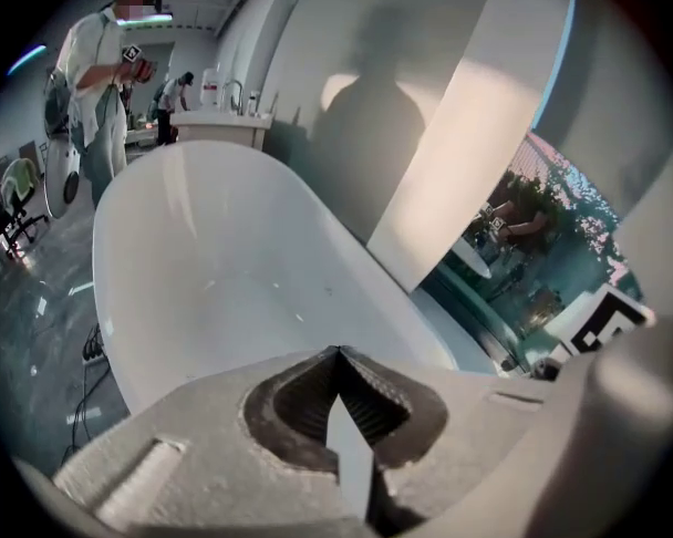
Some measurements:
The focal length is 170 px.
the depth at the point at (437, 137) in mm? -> The point at (437, 137) sits about 339 mm away.
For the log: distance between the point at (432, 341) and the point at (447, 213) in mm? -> Around 338 mm, point to point.
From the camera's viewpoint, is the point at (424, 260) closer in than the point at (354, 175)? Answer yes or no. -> Yes.
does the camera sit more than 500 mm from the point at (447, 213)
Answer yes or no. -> No.
